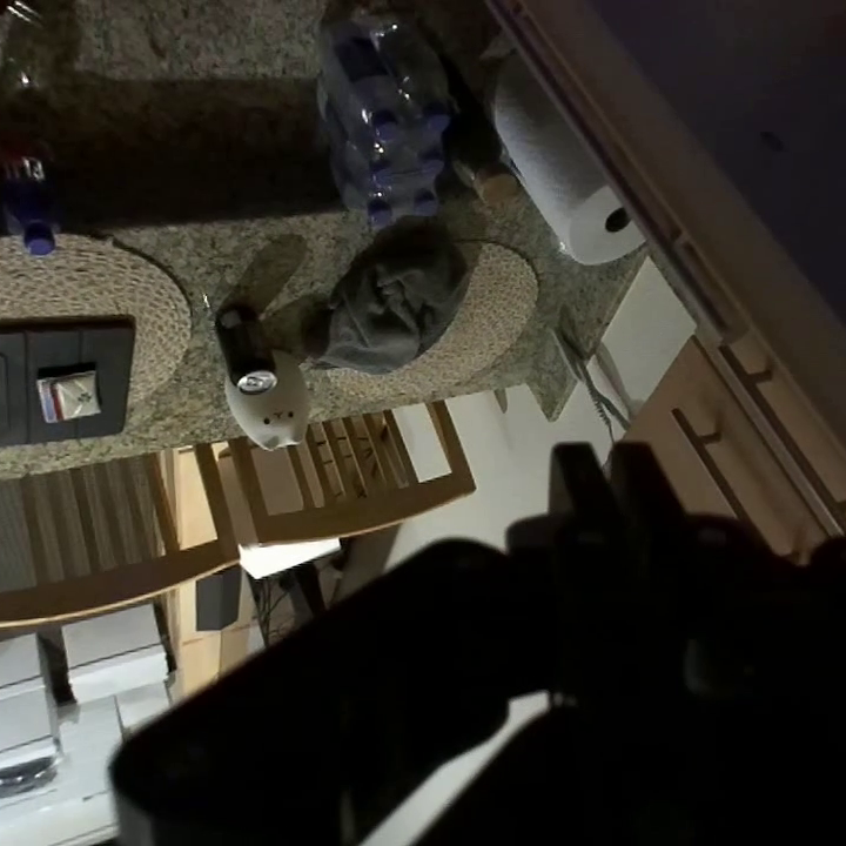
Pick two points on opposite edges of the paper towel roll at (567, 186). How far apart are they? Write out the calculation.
Physical span ≈ 28.8 cm
Endpoints: (499, 79), (614, 260)
Apparent span = √((614 - 499)² + (260 - 79)²) = 214 px
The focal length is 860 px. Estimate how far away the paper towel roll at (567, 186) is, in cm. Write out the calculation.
Depth = focal length · physical span / apparent span = 860 · 28.8 / 214 = 115.7 cm
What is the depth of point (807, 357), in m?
0.208
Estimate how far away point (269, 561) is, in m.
2.063
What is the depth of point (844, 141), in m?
0.303
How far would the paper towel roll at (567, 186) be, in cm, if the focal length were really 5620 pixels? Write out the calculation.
Depth = focal length · physical span / apparent span = 5620 · 28.8 / 214 = 756.3 cm
